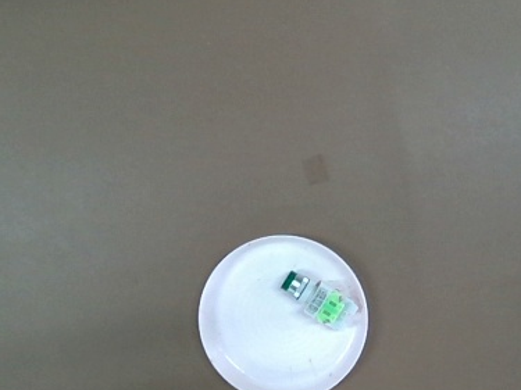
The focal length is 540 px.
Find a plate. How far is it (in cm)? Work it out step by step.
Position in the image: (263, 357)
Edge pixels: (199, 319), (367, 319)
Size in the image = 367 - 199 = 168 px
Actual size ≈ 18.5 cm
Distance from the camera = focal length * actual size / size in the image = 540 * 18.5 / 168 = 59.5 cm
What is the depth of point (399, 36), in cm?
58.8
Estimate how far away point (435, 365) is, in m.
0.602
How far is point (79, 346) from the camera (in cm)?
61.4
